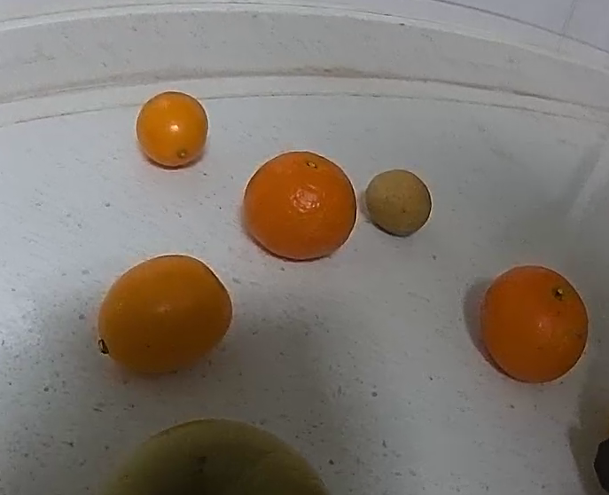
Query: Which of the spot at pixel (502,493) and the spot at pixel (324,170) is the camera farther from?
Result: spot at pixel (324,170)
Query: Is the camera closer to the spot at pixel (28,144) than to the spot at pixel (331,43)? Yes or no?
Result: yes
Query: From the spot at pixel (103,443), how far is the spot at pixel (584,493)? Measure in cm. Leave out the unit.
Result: 15.4
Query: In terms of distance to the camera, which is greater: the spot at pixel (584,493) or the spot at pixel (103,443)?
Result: spot at pixel (584,493)
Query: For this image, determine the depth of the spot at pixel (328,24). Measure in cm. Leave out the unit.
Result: 32.8
